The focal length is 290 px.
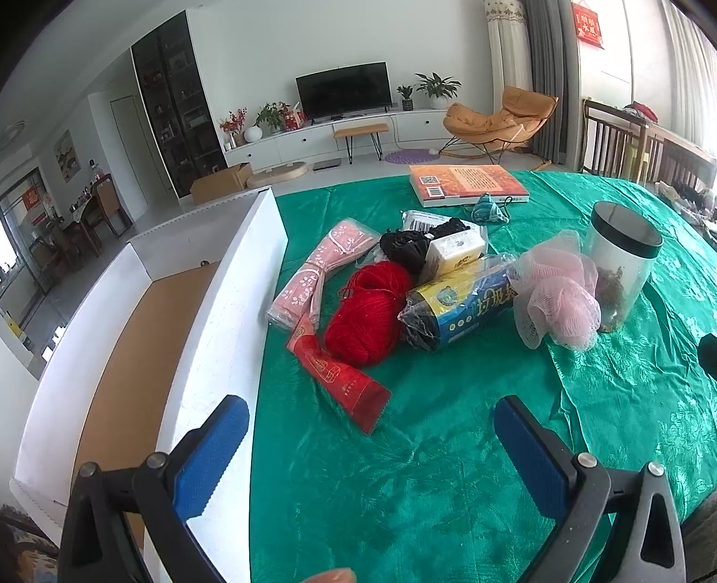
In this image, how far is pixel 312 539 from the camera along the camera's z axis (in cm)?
15.1

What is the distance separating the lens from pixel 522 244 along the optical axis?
366 mm

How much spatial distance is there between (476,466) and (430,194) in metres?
0.425

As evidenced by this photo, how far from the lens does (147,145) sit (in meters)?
3.004

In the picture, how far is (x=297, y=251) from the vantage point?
1.461ft

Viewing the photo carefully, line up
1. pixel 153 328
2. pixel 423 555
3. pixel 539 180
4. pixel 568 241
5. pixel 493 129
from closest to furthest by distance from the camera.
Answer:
pixel 423 555, pixel 568 241, pixel 153 328, pixel 539 180, pixel 493 129

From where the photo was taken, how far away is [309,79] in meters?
2.263

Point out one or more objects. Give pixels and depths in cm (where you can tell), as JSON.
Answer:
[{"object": "pink mesh sponge", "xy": [559, 297]}, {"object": "orange book", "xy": [467, 183], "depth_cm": 48.8}, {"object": "white pack", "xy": [454, 253], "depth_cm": 26.0}, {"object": "pink packet", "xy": [314, 272], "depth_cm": 34.1}, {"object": "red tube", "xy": [337, 374], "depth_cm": 23.0}, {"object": "small teal pouch", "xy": [490, 209], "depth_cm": 40.2}]

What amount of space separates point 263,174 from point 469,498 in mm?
2981

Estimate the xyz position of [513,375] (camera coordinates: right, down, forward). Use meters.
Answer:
(0.139, 0.073, 0.225)

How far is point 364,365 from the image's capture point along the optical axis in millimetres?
250

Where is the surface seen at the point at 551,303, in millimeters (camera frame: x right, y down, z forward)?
(155, 7, 196)

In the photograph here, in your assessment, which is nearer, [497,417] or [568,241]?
[497,417]

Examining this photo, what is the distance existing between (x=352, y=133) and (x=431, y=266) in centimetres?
248.6

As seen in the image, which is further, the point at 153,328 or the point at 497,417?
the point at 153,328

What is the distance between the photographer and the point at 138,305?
42.5cm

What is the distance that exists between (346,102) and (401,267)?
283.6cm

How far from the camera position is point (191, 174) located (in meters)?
2.783
